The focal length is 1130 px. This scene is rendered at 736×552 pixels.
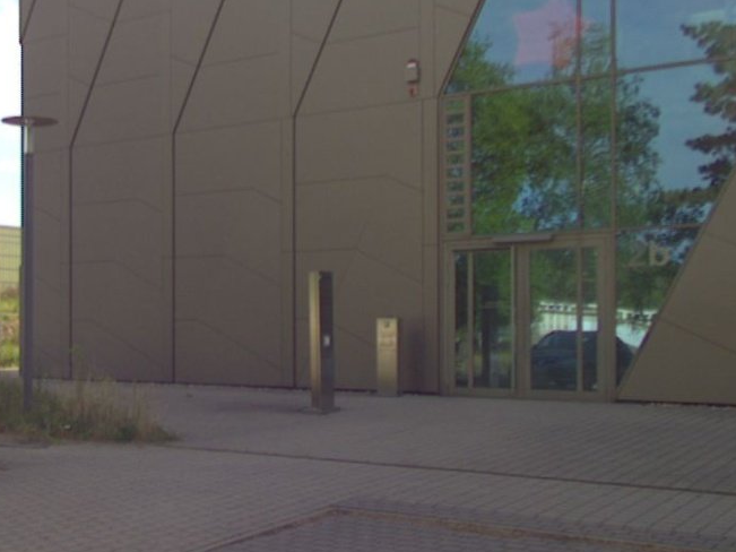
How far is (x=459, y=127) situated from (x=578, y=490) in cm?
1017

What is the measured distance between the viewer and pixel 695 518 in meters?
9.21

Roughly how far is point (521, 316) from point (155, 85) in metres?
8.53

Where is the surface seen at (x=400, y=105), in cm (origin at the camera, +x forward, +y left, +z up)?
(2022, -48, 284)

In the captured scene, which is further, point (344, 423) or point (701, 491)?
point (344, 423)

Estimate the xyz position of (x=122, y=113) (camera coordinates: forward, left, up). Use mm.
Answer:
(22905, 4971, 3278)

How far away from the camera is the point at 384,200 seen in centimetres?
2020

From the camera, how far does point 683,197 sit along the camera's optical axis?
3921cm

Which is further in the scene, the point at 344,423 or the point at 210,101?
the point at 210,101

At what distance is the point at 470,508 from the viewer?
9.31 meters

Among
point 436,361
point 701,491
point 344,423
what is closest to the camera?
point 701,491

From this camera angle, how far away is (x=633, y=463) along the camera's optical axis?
12118 millimetres

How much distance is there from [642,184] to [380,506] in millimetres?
37307

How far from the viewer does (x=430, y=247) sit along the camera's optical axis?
65.1 ft

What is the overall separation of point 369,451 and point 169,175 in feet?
35.9

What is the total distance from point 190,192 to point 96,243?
2.55 m

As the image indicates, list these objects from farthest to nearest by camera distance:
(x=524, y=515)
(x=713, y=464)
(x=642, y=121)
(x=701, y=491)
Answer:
(x=642, y=121) → (x=713, y=464) → (x=701, y=491) → (x=524, y=515)

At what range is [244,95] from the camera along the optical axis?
2157 centimetres

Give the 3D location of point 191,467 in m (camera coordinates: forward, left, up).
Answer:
(11.40, 1.77, -1.90)

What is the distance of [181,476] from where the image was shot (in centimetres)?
1069

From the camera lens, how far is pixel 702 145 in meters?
43.3

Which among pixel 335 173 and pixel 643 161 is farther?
pixel 643 161

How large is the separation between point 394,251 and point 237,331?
343 cm
